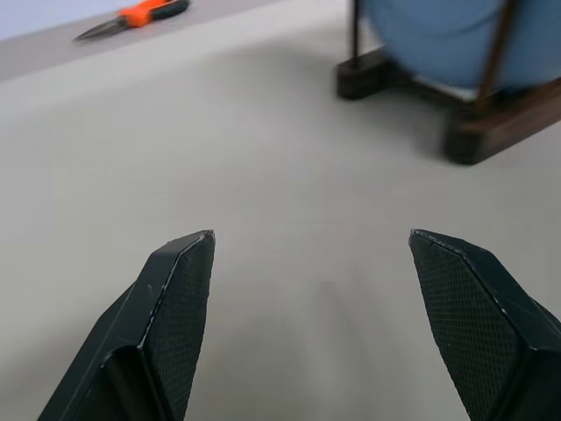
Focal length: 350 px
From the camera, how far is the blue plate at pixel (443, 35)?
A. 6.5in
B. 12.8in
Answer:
A
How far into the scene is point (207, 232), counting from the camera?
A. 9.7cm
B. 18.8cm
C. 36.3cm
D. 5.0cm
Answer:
A
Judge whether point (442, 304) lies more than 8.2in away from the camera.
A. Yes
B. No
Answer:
B
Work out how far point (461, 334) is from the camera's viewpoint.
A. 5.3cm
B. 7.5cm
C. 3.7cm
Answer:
B
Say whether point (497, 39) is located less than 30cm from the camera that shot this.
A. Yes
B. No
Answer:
A
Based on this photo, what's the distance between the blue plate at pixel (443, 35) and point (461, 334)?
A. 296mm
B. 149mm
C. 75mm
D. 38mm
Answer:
B
